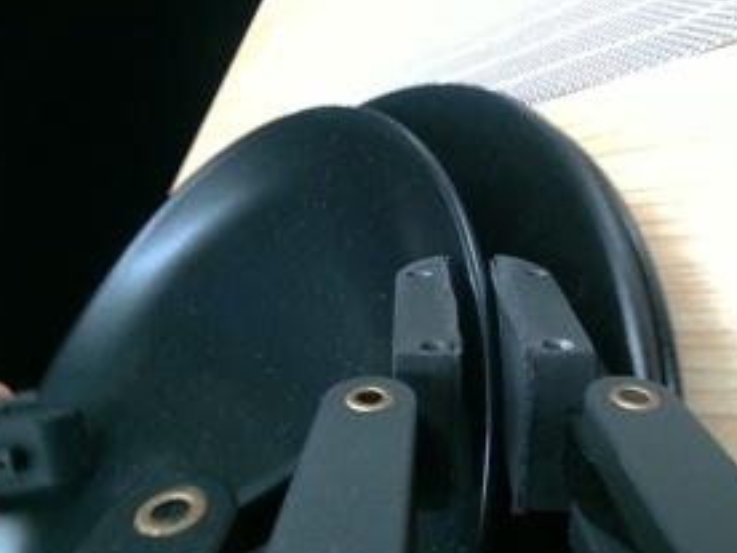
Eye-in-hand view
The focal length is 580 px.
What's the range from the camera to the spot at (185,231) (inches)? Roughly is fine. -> The spot at (185,231) sits about 10in away.
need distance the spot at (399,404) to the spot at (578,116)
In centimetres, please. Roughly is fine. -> About 12cm apart.
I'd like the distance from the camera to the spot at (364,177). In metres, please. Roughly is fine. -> Around 0.18m.
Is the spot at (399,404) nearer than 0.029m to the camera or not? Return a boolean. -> False
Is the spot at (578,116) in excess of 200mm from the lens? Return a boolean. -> False
